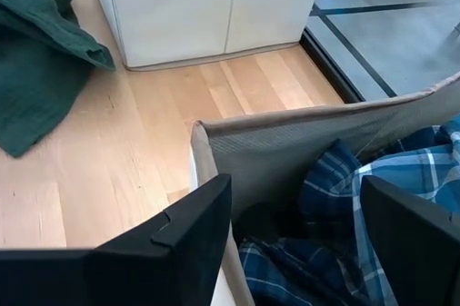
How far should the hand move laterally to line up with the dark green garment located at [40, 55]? left by 28.6 centimeters
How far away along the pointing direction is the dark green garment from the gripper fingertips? approx. 26.7 centimeters
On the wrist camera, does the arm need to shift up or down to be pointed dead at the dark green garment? up
